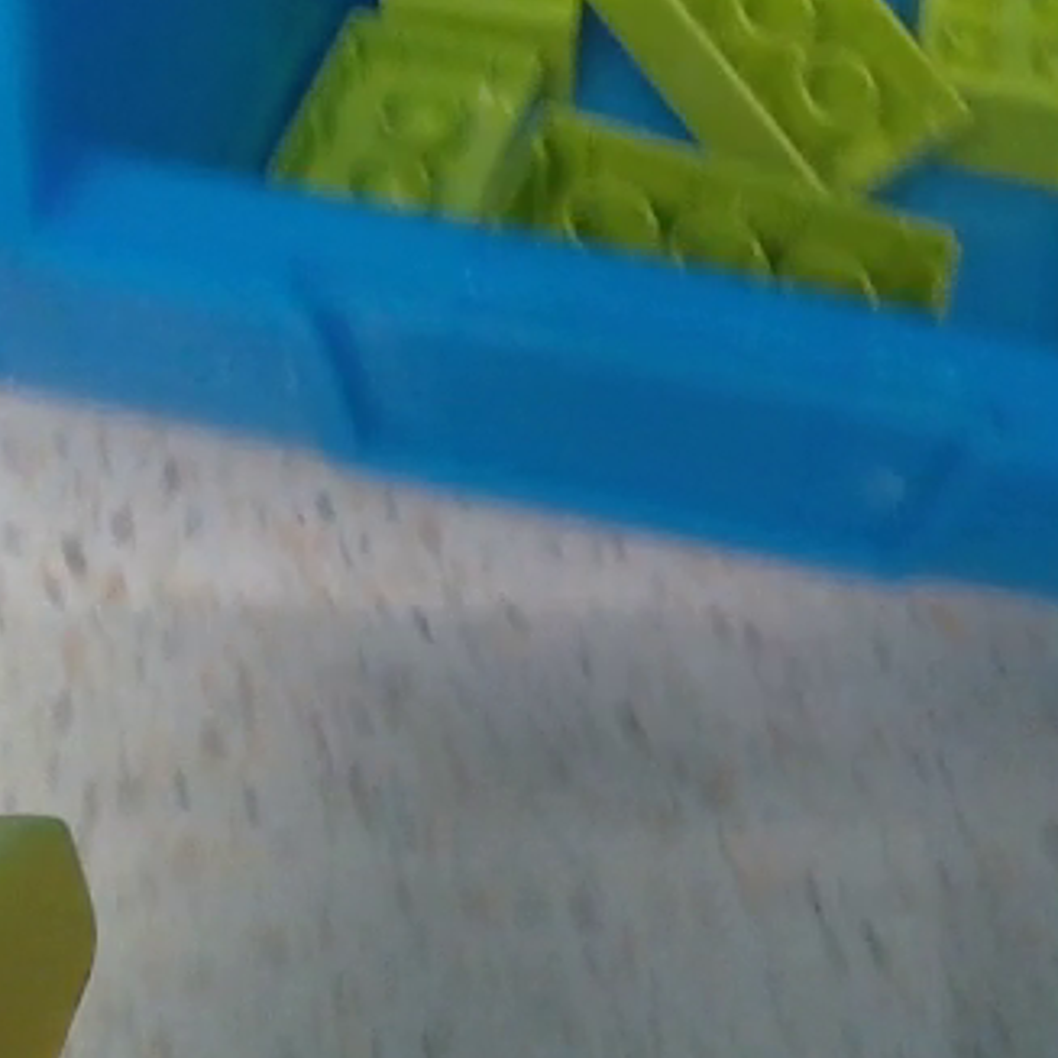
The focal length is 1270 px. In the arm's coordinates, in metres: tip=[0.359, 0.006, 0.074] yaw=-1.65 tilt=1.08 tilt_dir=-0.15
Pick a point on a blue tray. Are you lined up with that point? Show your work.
Blue tray: at (622, 415)
Where the gripper would land if lowered straight down: (633, 1029)
Gap right in the image: about -0.007 m
Gap up in the image: about 0.055 m
Image right, in the arm's axes = (cos(yaw), sin(yaw)) = (cos(-1.65), sin(-1.65)) = (-0.079, -0.997)
Image up, in the arm's axes = (-sin(yaw), cos(yaw)) = (0.997, -0.079)
Move = gap right * image right + gap up * image up = -0.007 * (-0.079, -0.997) + 0.055 * (0.997, -0.079) = (0.055, 0.003) m
Goal = tip + move = (0.359, 0.006) + (0.055, 0.003) = (0.414, 0.009) m
Length of the move = sqrt(0.055^2 + 0.003^2) = 0.055 m
Lined up (within 0.02 m)? 0.055 >= 0.02, so no
